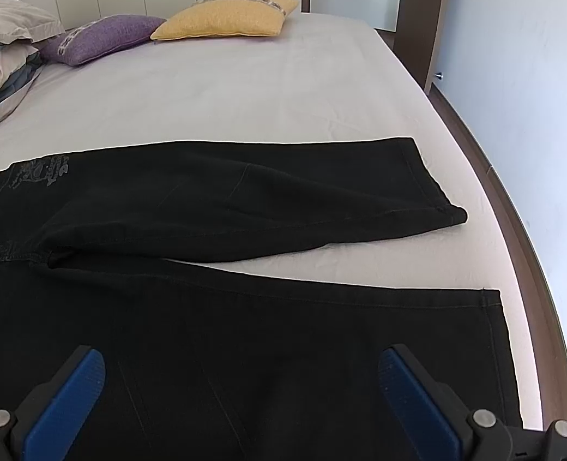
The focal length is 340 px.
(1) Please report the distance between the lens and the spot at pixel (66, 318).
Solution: 10.3 in
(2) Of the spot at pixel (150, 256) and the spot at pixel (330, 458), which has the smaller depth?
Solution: The spot at pixel (330, 458)
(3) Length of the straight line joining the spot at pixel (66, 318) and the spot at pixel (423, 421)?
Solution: 12.2 in
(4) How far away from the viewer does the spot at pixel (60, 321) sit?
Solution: 10.2 in
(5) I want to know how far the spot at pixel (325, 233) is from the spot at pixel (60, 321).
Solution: 11.3 in
